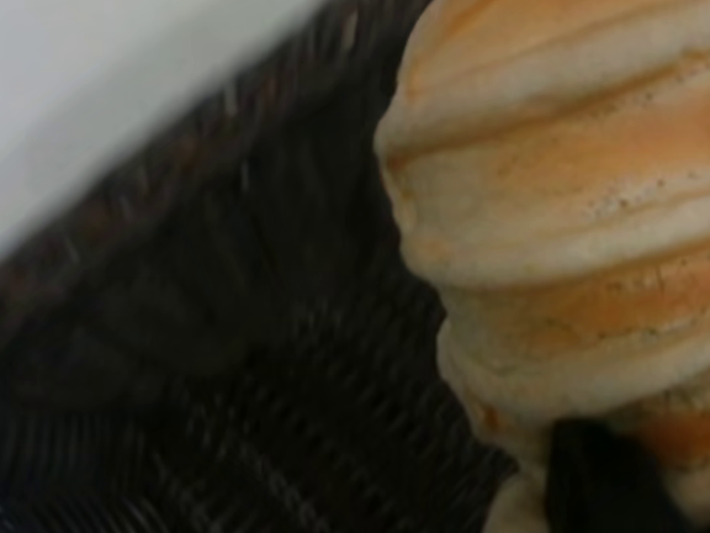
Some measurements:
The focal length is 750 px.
What is the distance between the camera and the spot at 118,154 (cm)? Return JSON.
Answer: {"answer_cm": 24.4}
Quick check: how far is the spot at 52,110 from the spot at 176,45 (cm)? Return JSON.
Answer: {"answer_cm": 4.6}
What's the depth of the spot at 176,45 in this frame (cm)? Return JSON.
Answer: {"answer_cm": 25.7}
Can you see whether the spot at 74,53 or the spot at 666,512 is farther from the camera? Return JSON.
Answer: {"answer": "spot at 74,53"}
